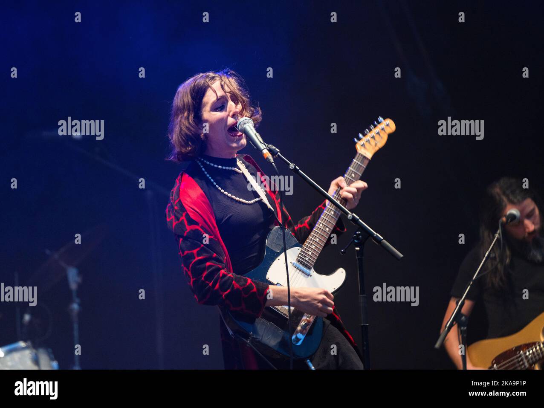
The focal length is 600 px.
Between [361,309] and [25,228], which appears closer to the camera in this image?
[361,309]

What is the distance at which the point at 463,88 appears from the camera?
3.68m

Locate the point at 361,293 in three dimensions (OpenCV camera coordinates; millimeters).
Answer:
(412, 411, 2786)

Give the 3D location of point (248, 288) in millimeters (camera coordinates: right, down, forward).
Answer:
(-109, 390, 2775)

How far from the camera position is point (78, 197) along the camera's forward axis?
3.55m

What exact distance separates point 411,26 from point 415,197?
1.04 meters

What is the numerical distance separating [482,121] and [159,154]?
1964 millimetres

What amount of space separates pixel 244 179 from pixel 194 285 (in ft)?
1.98

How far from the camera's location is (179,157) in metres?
3.09

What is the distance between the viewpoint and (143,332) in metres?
3.54

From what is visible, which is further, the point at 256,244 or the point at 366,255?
the point at 366,255

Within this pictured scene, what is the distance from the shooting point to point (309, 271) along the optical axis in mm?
2936

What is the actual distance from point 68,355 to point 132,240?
75 centimetres

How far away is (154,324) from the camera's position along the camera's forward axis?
3.54m

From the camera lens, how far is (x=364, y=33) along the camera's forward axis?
144 inches

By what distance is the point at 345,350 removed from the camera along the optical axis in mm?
2878

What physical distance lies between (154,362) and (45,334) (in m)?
0.65

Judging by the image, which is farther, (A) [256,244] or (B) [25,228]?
(B) [25,228]

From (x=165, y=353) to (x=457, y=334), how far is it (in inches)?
66.4

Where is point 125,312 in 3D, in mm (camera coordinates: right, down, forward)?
(-860, 636, 3543)

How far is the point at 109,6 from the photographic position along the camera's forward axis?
140 inches
